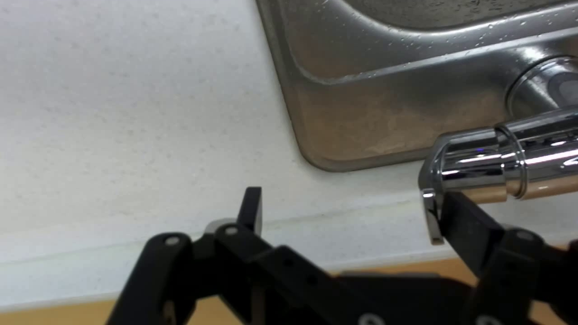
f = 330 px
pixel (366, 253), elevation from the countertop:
1.8 in
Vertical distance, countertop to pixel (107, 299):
2.1 in
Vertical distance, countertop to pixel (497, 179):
2.5 in
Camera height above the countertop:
7.8 in
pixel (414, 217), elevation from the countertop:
0.7 in
